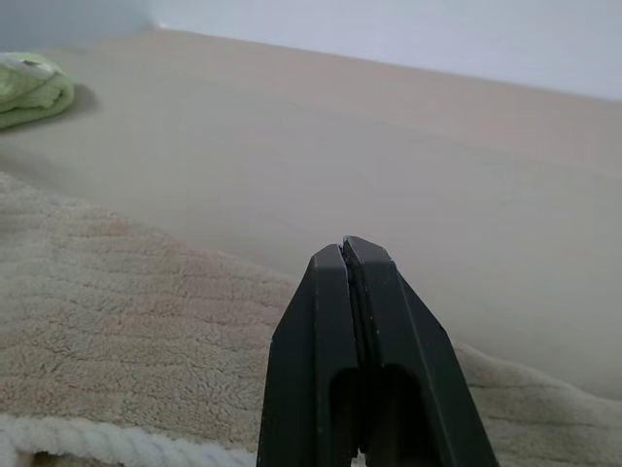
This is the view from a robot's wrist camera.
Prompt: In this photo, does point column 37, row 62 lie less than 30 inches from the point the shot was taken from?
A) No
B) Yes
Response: B) Yes

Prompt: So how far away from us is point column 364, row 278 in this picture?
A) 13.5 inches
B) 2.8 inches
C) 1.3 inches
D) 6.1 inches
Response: B) 2.8 inches

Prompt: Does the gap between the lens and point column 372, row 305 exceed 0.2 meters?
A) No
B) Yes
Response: A) No

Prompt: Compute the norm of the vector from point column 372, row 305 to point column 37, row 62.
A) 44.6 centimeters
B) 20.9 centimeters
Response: A) 44.6 centimeters

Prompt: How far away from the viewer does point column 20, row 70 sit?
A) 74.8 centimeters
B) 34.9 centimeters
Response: B) 34.9 centimeters

